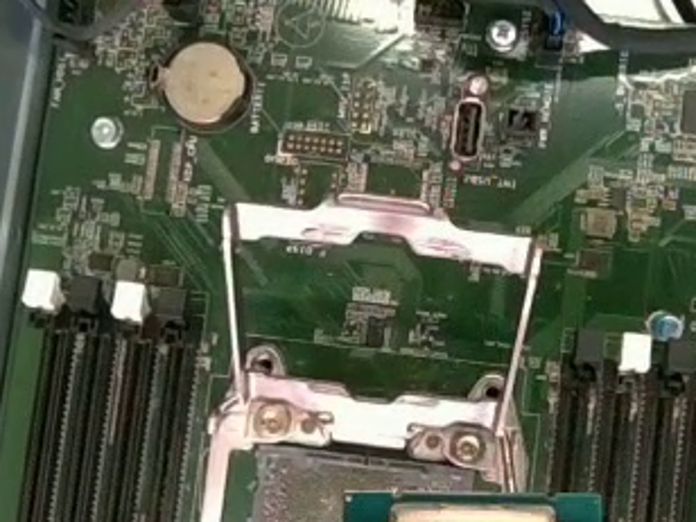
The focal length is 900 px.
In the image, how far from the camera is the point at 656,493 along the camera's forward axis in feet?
0.677

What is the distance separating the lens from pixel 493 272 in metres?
0.216

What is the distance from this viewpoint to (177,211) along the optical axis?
0.734 feet

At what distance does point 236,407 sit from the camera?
0.711ft

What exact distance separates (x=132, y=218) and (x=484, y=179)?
87mm

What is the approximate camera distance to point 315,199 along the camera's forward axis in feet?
0.724

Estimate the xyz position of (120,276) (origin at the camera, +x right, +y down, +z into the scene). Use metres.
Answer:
(-0.055, 0.004, 0.223)

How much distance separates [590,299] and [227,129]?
98 mm

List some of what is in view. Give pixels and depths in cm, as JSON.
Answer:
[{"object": "cover", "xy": [378, 270], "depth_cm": 21.9}]

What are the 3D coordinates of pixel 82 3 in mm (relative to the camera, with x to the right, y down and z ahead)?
(-64, -62, 218)

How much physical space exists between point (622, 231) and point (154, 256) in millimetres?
114

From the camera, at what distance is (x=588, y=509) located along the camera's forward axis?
152 millimetres

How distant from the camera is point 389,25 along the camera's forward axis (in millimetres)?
221

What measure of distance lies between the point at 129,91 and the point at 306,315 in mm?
71

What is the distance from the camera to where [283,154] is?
22.2 centimetres
